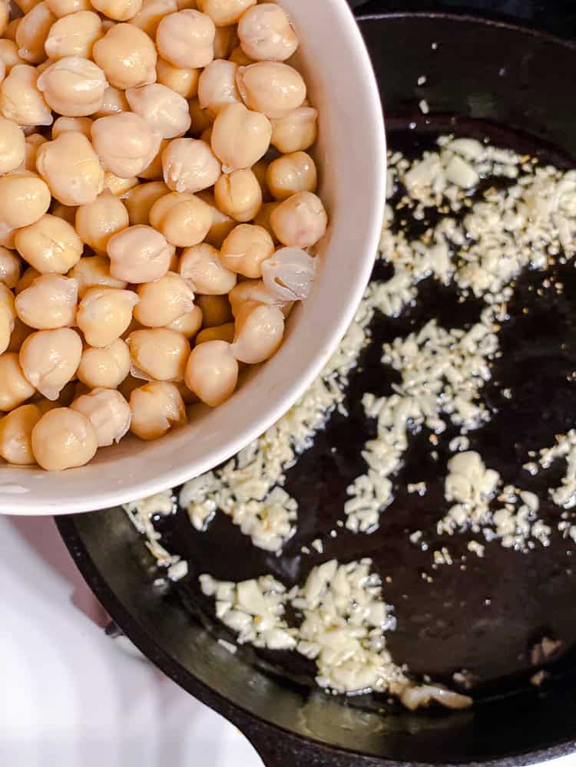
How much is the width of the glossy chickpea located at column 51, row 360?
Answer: 1.0 centimeters
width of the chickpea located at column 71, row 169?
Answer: 1.0 centimeters
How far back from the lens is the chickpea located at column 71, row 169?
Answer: 21.1 centimeters
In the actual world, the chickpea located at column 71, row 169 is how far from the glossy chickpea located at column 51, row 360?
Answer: 3.3 centimeters
